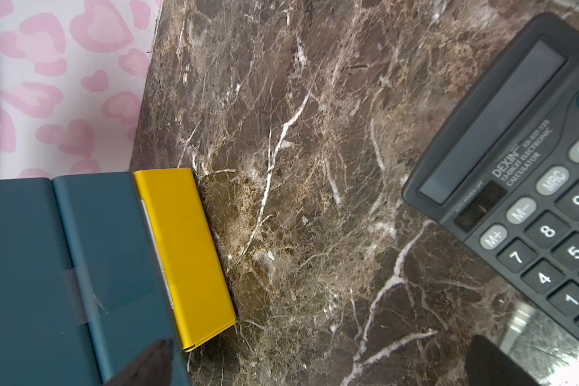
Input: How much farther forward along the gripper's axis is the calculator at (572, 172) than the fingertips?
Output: Roughly 8.6 centimetres.
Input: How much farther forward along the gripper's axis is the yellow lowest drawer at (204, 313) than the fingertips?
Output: Roughly 17.6 centimetres.
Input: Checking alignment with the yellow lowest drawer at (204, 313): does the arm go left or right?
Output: Going by the photo, left.
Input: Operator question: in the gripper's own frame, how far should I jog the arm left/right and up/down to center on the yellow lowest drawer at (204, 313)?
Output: The alignment correction needed for the yellow lowest drawer at (204, 313) in the tool frame is 12.5 centimetres to the left and 17.9 centimetres down.
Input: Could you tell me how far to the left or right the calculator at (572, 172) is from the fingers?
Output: For the calculator at (572, 172): 14.1 centimetres to the right.
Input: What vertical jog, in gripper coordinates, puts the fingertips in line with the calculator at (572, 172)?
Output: The up/down offset of the calculator at (572, 172) from the tool axis, in the gripper's own frame, is 2.5 centimetres up.
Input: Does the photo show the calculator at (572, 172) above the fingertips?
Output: Yes.
